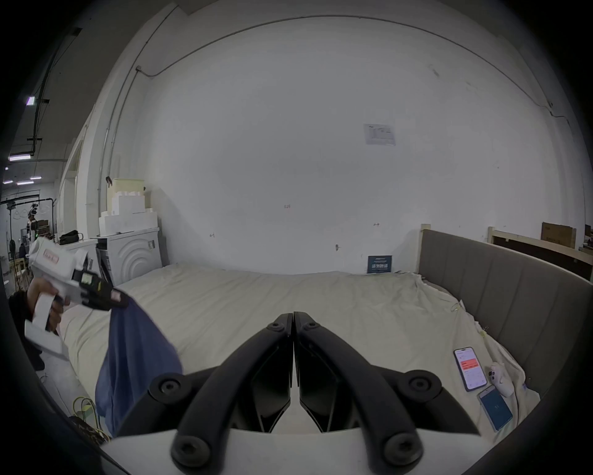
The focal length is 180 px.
> So how far away from us is the spot at pixel [324, 171] in this picture?
Options: 43.6 inches | 264.0 inches | 144.8 inches | 79.5 inches
43.6 inches
> What's the distance from my viewpoint to the spot at pixel [179, 283]?
Options: 21.3 inches | 36.9 inches
36.9 inches
> Distance of the spot at pixel [360, 310] from the lens?
Options: 49.7 inches | 13.9 inches | 94.2 inches | 26.3 inches
26.3 inches
> Tell me the distance from the camera to the spot at pixel [355, 134].
Options: 8.9 inches | 4.2 inches | 19.0 inches | 40.5 inches
40.5 inches
> camera to the spot at pixel [152, 190] distance pls
Options: 79.5 inches | 55.0 inches | 38.0 inches
55.0 inches
> Measure the straight-line distance from the spot at pixel [179, 283] to the spot at pixel [355, 134].
Options: 15.0 inches | 23.8 inches | 60.1 inches | 37.8 inches
60.1 inches
> Tell me which of the spot at pixel [276, 331] and the spot at pixel [157, 229] is more distant from the lens.
Options: the spot at pixel [276, 331] | the spot at pixel [157, 229]
the spot at pixel [157, 229]
